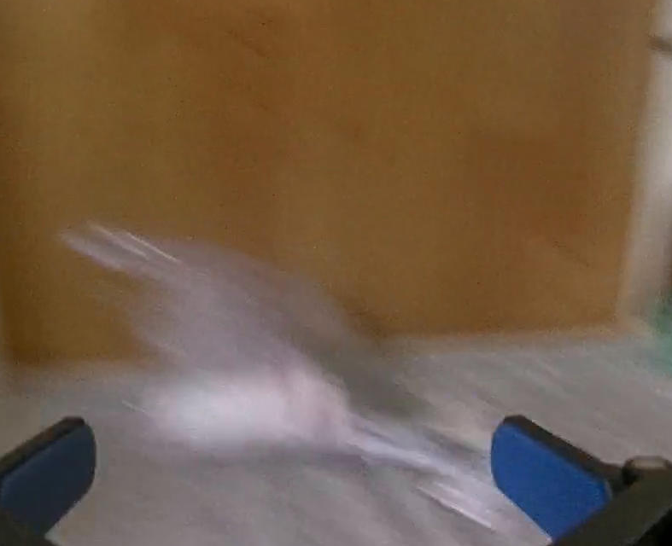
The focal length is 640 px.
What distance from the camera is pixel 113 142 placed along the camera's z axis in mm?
577

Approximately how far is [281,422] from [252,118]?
287mm

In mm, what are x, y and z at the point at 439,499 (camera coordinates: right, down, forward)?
(96, 206, 549)

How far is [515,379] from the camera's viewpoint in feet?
2.391

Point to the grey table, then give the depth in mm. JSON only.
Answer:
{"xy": [253, 525], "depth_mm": 507}

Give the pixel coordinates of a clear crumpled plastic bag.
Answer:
(261, 372)

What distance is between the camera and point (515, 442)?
4.93 inches

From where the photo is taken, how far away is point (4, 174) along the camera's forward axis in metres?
0.570

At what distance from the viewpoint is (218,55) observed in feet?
1.855

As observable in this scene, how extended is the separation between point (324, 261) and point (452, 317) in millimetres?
159

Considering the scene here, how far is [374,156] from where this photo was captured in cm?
61.6

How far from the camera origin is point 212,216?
24.23 inches

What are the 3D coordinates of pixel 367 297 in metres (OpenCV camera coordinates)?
(0.033, 0.026, 0.668)

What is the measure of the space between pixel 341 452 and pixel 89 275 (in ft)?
1.013

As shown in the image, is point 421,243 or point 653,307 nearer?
point 421,243

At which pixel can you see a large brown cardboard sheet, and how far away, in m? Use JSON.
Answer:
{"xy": [312, 99], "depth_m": 0.590}

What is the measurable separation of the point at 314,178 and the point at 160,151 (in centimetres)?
15.3

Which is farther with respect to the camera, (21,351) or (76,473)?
(21,351)

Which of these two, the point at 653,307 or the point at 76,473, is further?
the point at 653,307

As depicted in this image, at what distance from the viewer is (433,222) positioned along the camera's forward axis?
2.130ft
